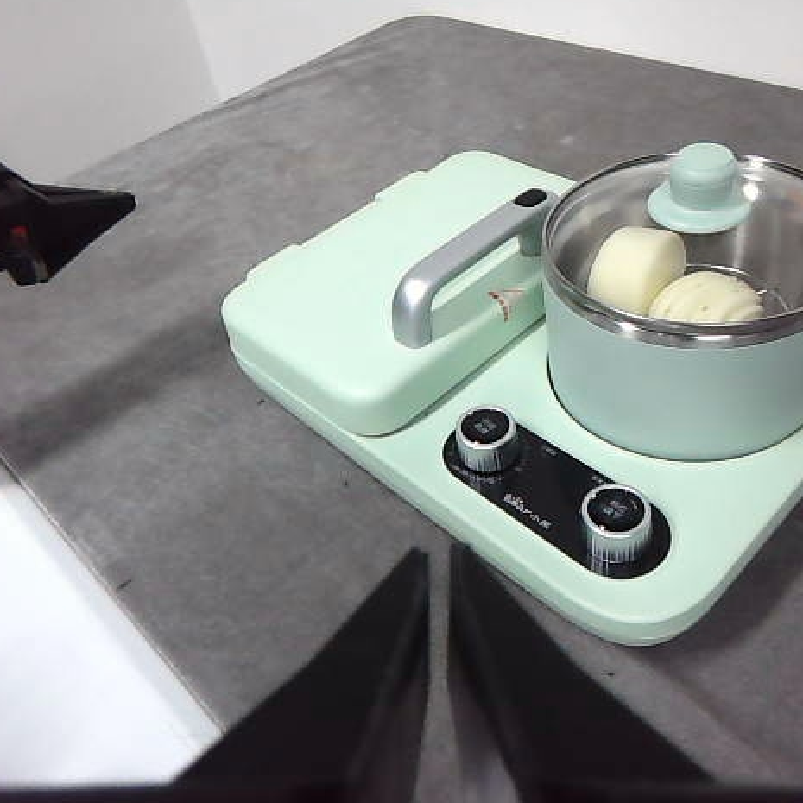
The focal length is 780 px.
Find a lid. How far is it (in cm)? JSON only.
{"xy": [757, 220], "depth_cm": 41.3}
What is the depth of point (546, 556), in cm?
37.8
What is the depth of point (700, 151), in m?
0.37
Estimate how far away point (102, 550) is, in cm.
48.9
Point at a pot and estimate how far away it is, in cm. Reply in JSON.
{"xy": [669, 389], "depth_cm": 37.6}
